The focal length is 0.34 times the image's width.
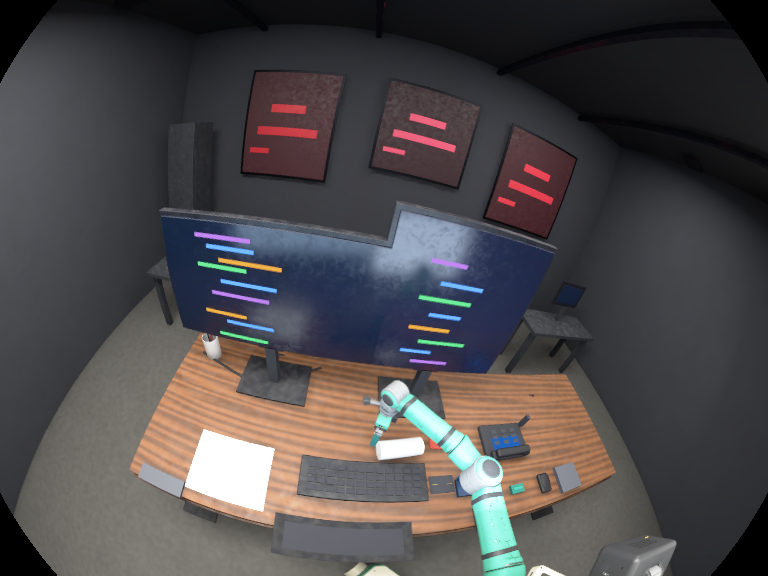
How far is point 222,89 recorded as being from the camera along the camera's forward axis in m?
2.03

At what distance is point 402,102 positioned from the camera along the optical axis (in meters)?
2.26

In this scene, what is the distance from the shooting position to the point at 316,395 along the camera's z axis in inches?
48.31

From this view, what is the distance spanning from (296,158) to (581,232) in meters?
4.08

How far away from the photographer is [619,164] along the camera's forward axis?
247.0cm

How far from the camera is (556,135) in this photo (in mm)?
2440

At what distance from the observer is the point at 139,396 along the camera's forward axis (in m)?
1.37

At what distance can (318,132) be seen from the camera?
2.40m

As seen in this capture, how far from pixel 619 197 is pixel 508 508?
4057 mm

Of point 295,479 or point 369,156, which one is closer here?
point 295,479

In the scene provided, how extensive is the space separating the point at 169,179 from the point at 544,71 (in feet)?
13.43

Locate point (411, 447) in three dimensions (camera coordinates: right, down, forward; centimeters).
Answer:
(12.1, 70.2, 100.5)

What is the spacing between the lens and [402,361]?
111.9 centimetres

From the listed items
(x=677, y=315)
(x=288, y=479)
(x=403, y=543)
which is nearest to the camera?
(x=403, y=543)

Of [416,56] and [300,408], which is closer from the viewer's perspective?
[300,408]

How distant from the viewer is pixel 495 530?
40.9 cm

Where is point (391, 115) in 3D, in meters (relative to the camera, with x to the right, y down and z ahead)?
(0.079, -1.808, 2.341)

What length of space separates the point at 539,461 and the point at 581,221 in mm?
3512

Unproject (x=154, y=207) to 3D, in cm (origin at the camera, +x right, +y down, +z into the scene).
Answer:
(-274.2, -96.2, 218.2)

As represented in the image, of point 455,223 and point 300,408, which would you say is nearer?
point 455,223

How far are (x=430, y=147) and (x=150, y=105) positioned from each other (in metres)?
3.19

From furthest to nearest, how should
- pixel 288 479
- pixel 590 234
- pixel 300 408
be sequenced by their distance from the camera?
pixel 590 234 → pixel 300 408 → pixel 288 479

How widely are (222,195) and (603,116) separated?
4833 millimetres
